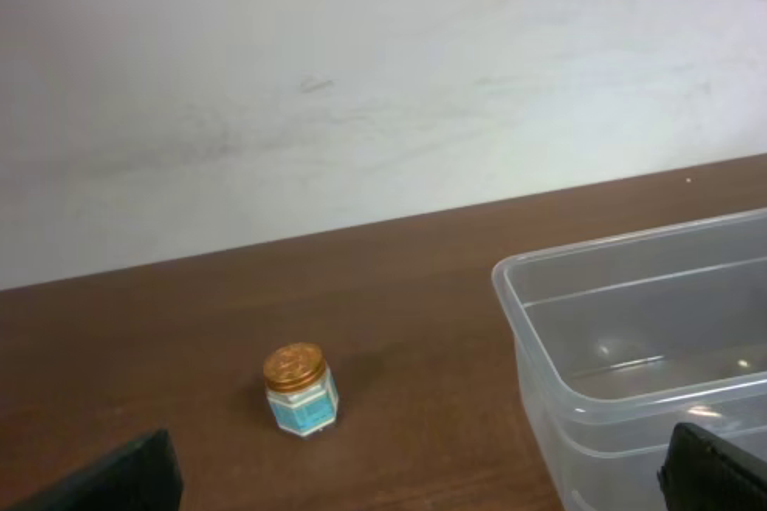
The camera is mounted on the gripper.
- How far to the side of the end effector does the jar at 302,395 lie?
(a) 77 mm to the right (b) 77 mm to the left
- (b) 77 mm to the left
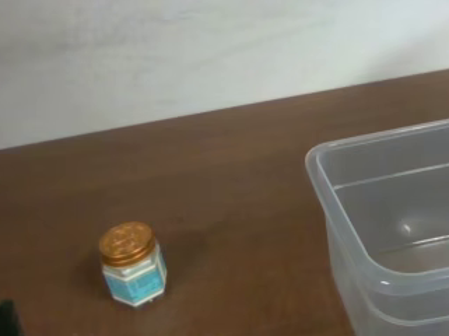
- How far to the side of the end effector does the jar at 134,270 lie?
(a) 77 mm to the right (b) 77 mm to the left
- (b) 77 mm to the left
